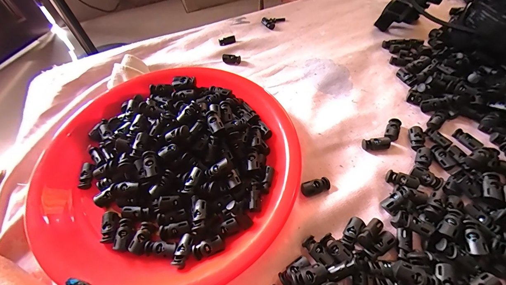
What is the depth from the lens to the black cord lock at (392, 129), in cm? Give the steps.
Opposite edges: (397, 118), (391, 141)
True span across the line of sight ≈ 2.6 cm
Span in pixels = √((397 - 391)² + (141 - 118)²) = 24 px
Focal length ≈ 260 px
Depth = focal length · true span / span in pixels = 260 · 2.6 / 24 = 28.2 cm
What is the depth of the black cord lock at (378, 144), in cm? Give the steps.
Opposite edges: (361, 145), (391, 141)
True span across the line of sight ≈ 3.3 cm
Span in pixels = √((391 - 361)² + (145 - 141)²) = 30 px
Depth = focal length · true span / span in pixels = 260 · 3.3 / 30 = 28.6 cm
